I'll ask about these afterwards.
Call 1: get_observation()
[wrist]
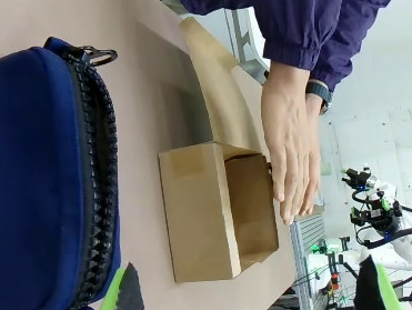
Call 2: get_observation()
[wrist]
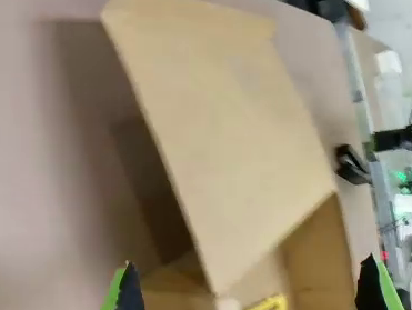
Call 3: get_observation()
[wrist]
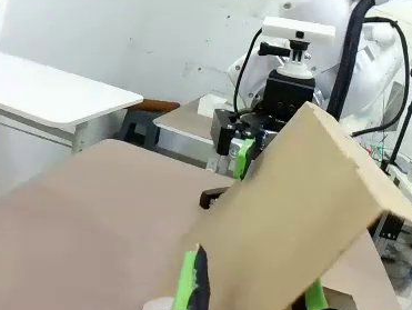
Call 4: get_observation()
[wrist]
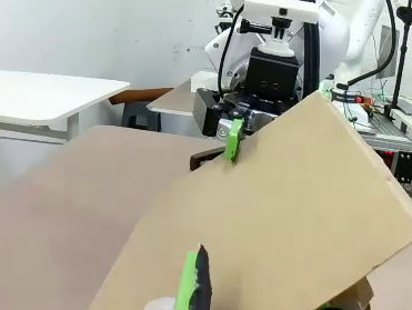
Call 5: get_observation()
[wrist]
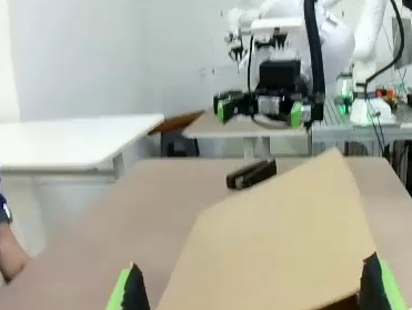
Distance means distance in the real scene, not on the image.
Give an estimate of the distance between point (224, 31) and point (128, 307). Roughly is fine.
Looks like 3252 millimeters.

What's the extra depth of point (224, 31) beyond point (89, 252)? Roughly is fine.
2619 millimeters, approximately.

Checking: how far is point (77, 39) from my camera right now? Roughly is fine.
2326 millimeters.

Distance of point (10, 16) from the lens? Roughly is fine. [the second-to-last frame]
1758 millimeters from the camera.

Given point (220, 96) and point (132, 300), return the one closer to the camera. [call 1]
The nearer one is point (132, 300).

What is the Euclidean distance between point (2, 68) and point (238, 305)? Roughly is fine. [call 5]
The distance is about 1864 millimeters.

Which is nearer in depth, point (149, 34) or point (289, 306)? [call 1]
point (149, 34)

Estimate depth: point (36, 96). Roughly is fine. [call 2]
It's 252 millimeters away.

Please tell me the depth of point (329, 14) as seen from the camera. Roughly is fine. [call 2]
It's roughly 2812 millimeters from the lens.

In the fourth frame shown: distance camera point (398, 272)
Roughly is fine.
Around 431 millimeters.

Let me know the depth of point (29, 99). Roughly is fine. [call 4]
Its depth is about 1042 millimeters.

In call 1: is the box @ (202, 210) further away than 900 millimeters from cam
no

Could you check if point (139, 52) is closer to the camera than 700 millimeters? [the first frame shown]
yes

